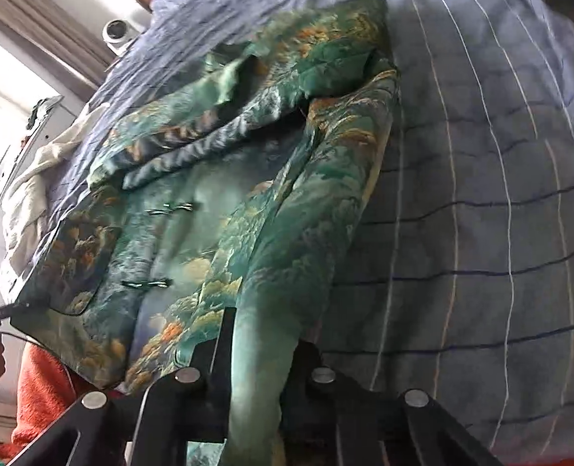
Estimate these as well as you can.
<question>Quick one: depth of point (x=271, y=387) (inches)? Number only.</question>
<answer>2.9</answer>
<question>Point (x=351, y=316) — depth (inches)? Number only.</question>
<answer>7.7</answer>
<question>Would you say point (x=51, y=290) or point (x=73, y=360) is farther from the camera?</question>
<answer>point (x=51, y=290)</answer>
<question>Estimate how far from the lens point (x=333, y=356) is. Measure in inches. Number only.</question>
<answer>7.4</answer>
